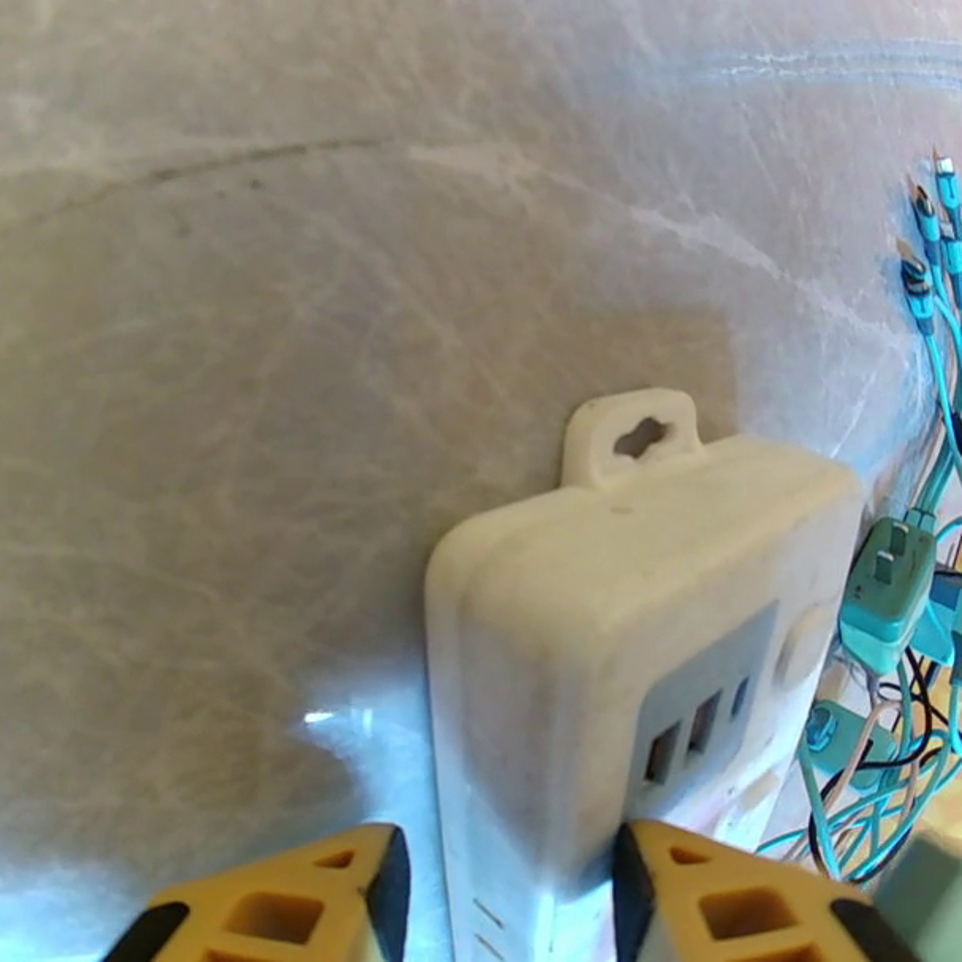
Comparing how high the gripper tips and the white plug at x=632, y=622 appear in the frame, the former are lower.
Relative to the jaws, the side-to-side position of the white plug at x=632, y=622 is 0.012 m right.
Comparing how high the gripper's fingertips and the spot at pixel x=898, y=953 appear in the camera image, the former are higher.
